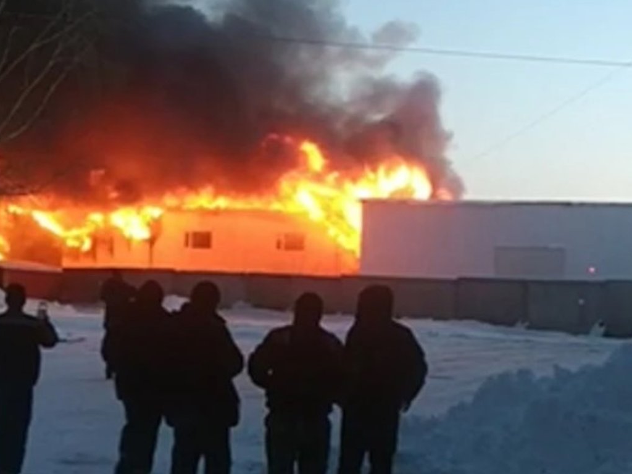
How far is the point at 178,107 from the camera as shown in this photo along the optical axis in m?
58.1

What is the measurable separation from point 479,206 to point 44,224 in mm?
18543

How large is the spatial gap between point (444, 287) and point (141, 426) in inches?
1502

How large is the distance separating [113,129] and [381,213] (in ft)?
37.3

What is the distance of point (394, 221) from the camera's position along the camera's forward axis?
5223 cm

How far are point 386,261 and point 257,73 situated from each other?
1115 cm

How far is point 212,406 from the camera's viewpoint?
31.2 ft

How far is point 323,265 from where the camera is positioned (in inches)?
2319

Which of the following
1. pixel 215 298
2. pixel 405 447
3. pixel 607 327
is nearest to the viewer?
pixel 215 298

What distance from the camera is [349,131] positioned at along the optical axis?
59396 millimetres

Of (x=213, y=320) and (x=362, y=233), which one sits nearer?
(x=213, y=320)

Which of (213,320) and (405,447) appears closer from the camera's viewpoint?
(213,320)

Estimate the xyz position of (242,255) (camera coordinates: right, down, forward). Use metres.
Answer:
(-3.04, 0.78, 60.00)

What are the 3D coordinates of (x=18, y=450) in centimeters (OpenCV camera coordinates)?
(-221, 158, 1075)

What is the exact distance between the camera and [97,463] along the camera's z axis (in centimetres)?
1237

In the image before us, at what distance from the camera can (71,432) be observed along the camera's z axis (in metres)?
14.4

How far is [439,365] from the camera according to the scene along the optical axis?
26168 millimetres

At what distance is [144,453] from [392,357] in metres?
1.95

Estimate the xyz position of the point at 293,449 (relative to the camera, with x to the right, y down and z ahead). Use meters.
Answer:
(-0.14, 1.36, 9.24)

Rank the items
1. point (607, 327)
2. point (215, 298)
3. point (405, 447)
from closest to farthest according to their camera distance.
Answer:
point (215, 298), point (405, 447), point (607, 327)

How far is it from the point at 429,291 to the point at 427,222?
435cm

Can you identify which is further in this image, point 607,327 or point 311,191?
point 311,191

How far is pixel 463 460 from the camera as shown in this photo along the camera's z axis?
11.7 meters
